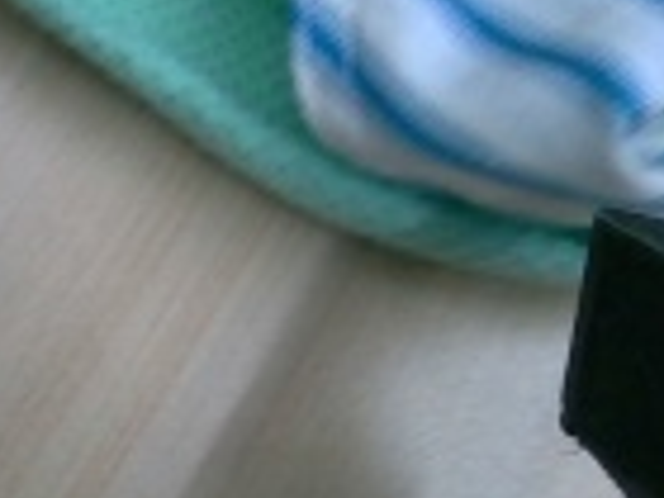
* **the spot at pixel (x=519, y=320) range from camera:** 5.5in.
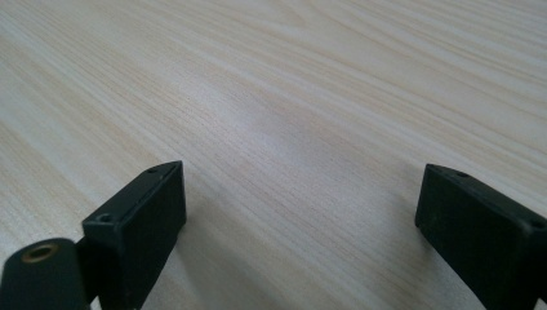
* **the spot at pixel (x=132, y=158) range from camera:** 4.5in.
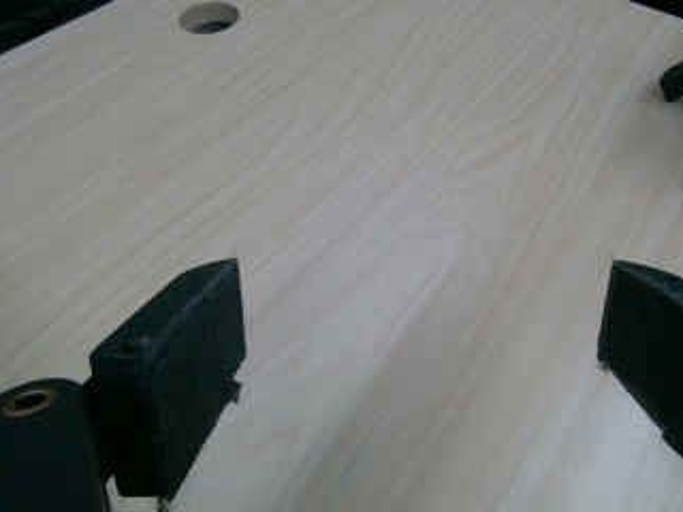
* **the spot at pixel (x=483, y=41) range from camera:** 14.4in.
